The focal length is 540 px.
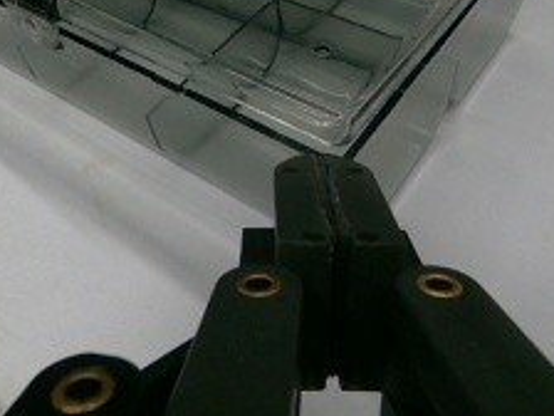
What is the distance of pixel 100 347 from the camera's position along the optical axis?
0.137 m

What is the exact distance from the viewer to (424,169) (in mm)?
159

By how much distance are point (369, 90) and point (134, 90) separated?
0.062 metres

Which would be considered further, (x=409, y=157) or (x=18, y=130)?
(x=18, y=130)

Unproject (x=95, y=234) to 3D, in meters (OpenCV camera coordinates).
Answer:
(-0.053, 0.007, 0.157)

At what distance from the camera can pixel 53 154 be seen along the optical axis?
176mm

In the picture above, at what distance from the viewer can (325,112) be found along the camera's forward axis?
0.102 metres

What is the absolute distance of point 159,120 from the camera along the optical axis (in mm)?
144

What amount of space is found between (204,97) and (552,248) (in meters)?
0.098

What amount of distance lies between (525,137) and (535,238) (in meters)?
0.036

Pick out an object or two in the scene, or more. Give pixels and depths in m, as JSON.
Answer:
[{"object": "small latch", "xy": [33, 6], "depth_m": 0.137}]

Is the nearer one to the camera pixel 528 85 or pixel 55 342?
pixel 55 342

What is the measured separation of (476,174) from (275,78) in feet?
0.238

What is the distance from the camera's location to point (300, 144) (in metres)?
0.100

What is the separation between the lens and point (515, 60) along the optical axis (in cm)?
18.1

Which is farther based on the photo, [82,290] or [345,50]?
[345,50]

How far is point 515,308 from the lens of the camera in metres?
0.133

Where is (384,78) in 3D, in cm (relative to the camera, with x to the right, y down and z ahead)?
(2.3, -2.8, 11.3)
